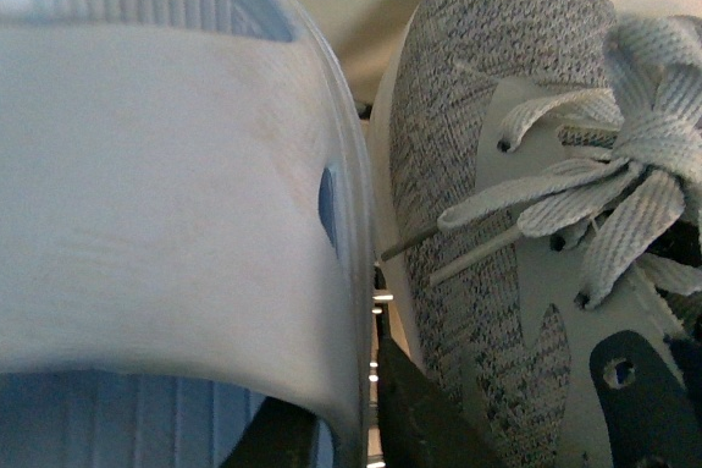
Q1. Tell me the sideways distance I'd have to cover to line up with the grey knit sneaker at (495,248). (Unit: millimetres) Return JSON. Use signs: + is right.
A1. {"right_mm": 29}

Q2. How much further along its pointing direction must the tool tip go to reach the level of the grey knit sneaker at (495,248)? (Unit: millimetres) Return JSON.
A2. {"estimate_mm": 9}

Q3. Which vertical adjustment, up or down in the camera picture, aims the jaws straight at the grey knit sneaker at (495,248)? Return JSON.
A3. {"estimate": "up"}

